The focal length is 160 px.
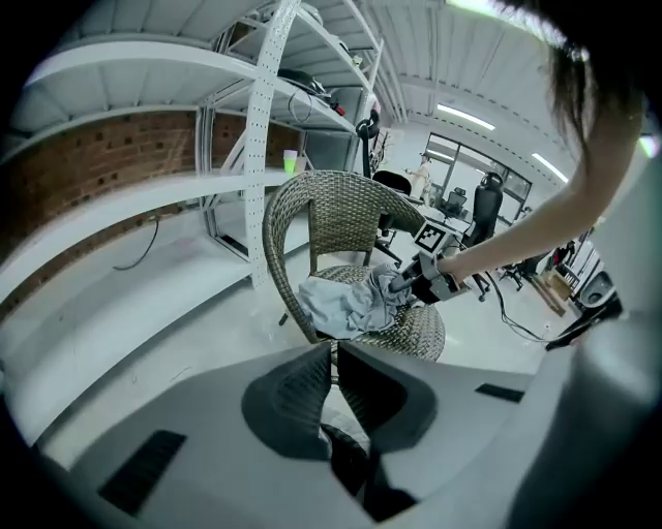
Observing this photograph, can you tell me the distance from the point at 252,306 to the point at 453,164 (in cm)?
531.3

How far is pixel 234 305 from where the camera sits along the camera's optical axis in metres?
0.741

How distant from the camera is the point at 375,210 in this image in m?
0.531

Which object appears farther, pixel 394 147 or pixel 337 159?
pixel 394 147

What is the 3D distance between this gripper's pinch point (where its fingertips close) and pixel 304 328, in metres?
0.158

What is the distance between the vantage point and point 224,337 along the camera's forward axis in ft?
1.947

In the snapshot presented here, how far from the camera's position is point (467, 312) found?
107.4cm

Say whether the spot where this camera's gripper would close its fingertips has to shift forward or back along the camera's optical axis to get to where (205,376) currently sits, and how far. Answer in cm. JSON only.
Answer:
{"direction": "back", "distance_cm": 5.6}

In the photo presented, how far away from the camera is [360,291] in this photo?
42.3cm

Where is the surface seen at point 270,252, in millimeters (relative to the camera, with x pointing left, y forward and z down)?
(96, 239, -23)

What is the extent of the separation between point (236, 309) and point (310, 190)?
693mm

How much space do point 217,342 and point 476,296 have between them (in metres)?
2.188

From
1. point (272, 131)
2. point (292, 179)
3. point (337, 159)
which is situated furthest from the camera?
point (337, 159)

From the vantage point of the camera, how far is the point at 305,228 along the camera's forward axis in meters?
1.271

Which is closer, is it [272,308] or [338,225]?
[338,225]

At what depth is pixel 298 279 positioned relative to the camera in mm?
1014

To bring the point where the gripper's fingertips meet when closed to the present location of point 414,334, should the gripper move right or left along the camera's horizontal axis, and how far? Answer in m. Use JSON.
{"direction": "right", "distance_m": 0.202}

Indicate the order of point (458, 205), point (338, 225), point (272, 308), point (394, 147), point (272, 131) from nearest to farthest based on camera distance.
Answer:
point (338, 225) < point (272, 308) < point (272, 131) < point (394, 147) < point (458, 205)

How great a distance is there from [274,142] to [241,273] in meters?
1.220

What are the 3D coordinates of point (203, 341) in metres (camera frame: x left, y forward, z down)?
(0.566, 0.542, 0.332)

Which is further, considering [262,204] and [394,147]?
[394,147]

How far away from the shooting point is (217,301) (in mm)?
729

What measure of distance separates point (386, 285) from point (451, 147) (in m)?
5.243

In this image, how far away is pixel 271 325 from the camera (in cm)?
70.8

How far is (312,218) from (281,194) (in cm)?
13.4

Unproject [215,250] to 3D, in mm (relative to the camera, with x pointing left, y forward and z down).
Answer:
(669, 789, -95)

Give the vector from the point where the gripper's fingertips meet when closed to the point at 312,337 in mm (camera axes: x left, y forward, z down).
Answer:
(39, 149, 70)
